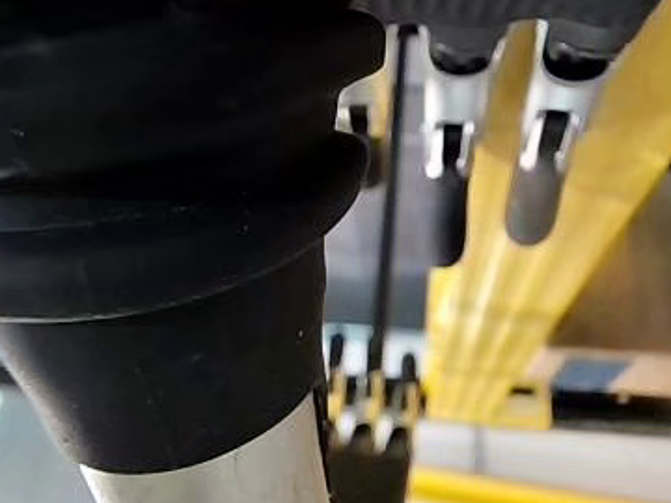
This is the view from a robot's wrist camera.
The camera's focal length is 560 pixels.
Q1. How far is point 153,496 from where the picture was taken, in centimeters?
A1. 9 centimeters.

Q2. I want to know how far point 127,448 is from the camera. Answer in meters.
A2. 0.08 meters.

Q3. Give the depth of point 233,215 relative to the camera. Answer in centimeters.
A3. 7 centimeters.

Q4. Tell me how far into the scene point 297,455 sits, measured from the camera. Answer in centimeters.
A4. 10 centimeters.

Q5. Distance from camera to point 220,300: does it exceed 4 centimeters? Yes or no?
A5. Yes.

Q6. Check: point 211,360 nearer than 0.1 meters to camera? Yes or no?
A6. Yes.

